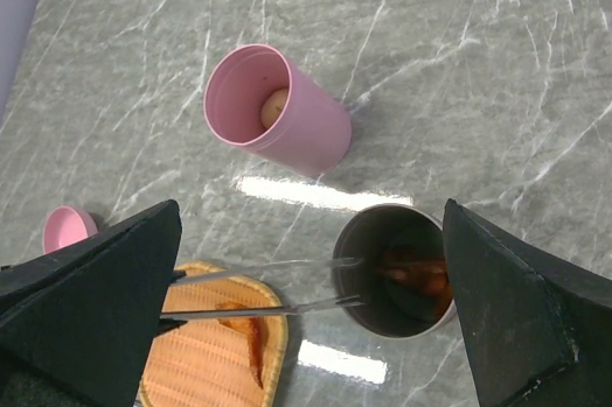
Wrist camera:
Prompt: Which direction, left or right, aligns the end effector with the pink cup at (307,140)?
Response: Looks like left.

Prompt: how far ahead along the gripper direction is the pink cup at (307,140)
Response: It's 9.6 inches.

